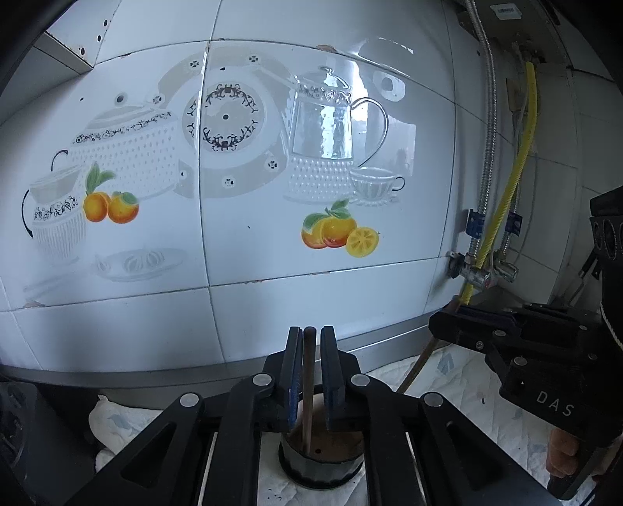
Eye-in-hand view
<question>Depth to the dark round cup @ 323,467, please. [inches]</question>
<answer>7.0 inches.</answer>
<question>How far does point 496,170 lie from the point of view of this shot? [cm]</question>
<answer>33.7 centimeters.</answer>
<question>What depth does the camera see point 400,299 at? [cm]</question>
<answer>35.1 centimeters.</answer>
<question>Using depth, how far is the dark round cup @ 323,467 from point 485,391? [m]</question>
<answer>0.362 meters.</answer>
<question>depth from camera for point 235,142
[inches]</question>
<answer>7.2 inches.</answer>
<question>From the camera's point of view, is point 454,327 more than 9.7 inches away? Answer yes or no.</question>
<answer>No.</answer>
